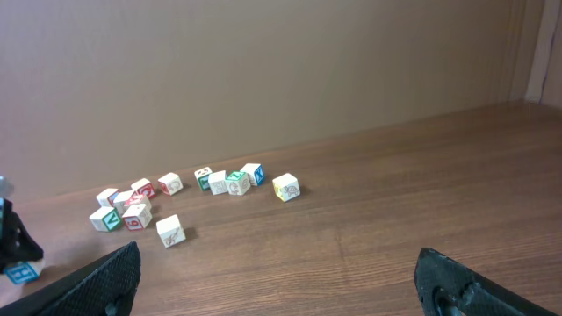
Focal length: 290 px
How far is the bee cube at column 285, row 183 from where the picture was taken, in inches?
17.6
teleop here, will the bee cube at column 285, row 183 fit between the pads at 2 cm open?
no
